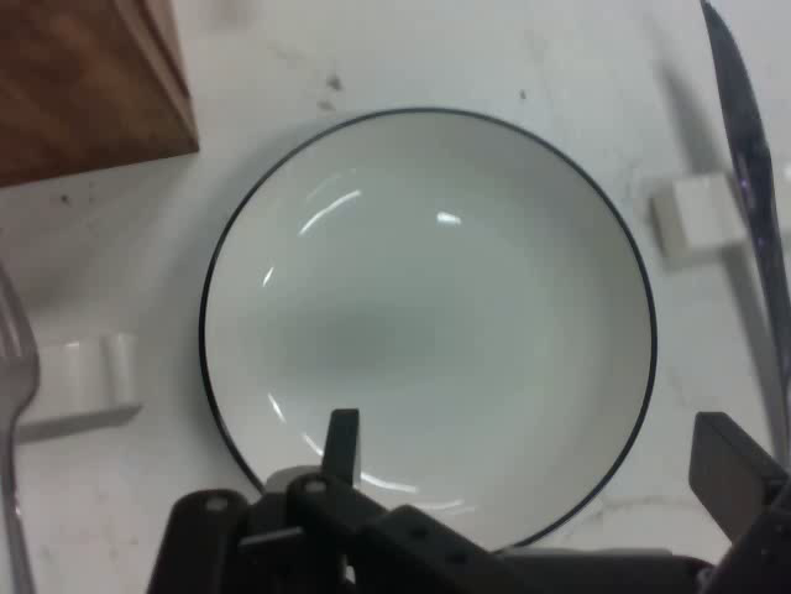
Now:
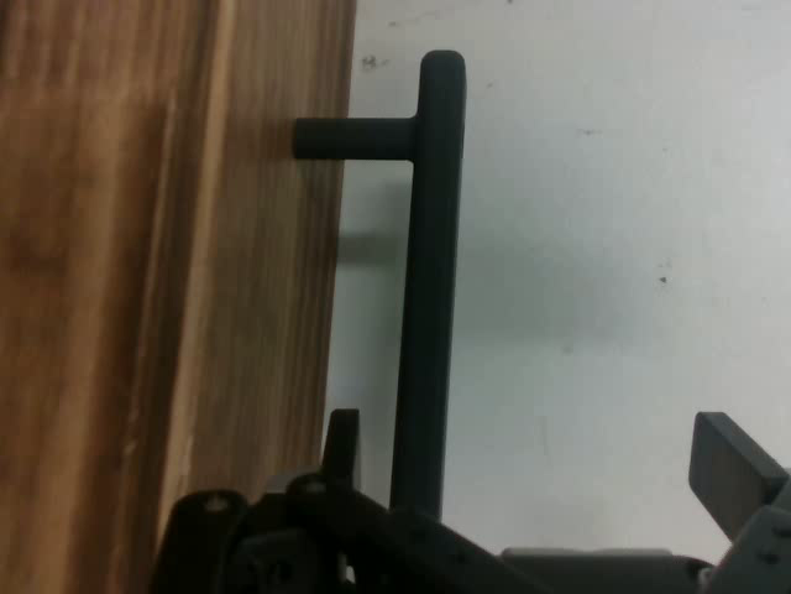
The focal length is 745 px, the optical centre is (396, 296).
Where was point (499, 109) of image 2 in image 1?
out of view
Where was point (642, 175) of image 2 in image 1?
out of view
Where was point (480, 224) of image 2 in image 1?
out of view
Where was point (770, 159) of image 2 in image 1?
out of view
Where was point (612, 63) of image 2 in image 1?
out of view
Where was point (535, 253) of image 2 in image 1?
out of view
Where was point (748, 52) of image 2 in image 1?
out of view
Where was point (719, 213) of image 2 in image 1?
out of view
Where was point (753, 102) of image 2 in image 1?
out of view
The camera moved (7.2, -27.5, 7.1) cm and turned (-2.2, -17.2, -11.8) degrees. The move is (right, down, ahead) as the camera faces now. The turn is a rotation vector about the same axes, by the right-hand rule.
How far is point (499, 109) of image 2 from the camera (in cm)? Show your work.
Match in image 1: out of view, so can't triangulate
Depth ≈ 31.5 cm
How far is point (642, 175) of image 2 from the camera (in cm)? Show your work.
Match in image 1: out of view, so can't triangulate
Depth ≈ 29.7 cm
